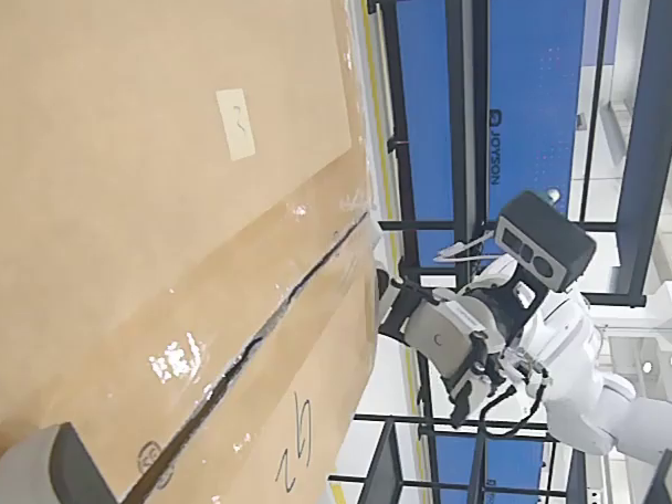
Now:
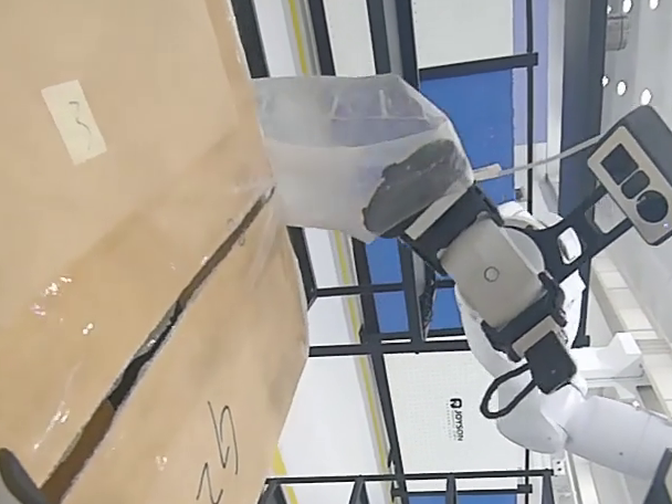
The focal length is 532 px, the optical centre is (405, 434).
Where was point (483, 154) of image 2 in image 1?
[545, 77]
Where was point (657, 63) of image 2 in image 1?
out of view
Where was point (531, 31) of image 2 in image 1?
out of view
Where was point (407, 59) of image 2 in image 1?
out of view
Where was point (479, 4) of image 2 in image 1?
out of view
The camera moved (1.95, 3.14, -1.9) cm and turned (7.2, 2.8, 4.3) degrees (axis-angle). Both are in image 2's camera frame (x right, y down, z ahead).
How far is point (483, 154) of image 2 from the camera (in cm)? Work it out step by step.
In image 1: (545, 77)
Lens distortion: too large to triangulate
Depth ≈ 282.0 cm
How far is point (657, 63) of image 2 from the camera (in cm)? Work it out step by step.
In image 1: out of view, so can't triangulate
Depth ≈ 527.1 cm
